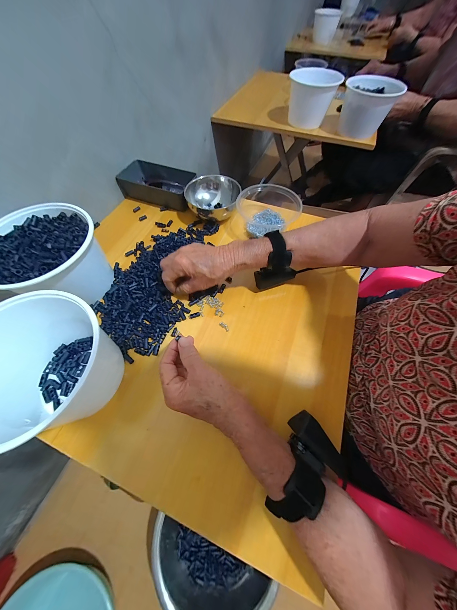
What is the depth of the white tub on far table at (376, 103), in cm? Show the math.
Edges: (345, 91), (406, 91)
Real size ≈ 20.0 cm
Size in the image = 406 - 345 = 61 px
Focal length ≈ 200 px
Distance = focal length × real size / size in the image = 200 × 20.0 / 61 = 65.6 cm
